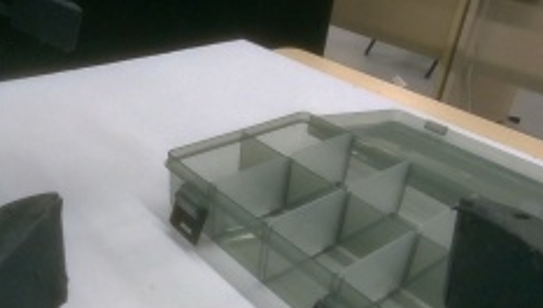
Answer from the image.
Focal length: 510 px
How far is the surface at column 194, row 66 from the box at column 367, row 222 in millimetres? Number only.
347
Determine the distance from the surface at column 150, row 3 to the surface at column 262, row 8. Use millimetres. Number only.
226
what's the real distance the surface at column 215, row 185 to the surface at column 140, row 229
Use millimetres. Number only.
60
